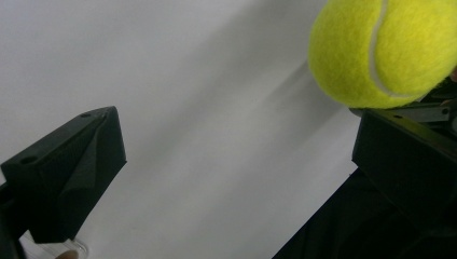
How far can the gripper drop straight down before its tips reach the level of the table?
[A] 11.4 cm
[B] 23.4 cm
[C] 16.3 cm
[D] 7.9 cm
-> [D]
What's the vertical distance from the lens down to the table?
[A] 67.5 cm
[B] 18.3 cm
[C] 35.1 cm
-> [B]
